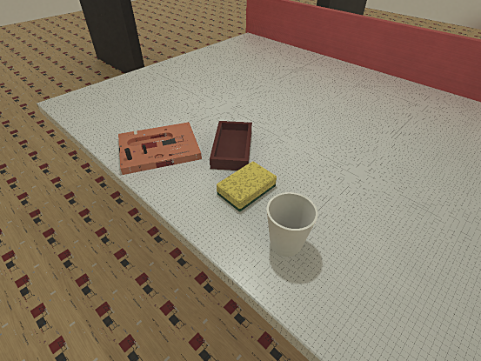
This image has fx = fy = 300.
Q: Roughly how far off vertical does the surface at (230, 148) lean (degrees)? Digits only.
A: 90
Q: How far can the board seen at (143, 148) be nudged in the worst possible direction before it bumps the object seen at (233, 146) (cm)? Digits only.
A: 2.2
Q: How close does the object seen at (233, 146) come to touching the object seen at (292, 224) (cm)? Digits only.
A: 15.2
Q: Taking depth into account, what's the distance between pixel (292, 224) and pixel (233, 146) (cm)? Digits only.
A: 24.5
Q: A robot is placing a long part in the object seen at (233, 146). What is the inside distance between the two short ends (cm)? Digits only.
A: 12.7
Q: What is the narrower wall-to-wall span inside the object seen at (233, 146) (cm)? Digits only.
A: 6.2
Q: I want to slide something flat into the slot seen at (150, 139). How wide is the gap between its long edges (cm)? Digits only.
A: 3.0
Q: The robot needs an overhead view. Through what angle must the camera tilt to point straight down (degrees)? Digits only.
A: 47
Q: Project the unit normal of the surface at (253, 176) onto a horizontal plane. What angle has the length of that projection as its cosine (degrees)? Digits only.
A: 90
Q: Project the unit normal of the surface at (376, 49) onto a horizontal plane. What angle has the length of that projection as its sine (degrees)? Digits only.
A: 90
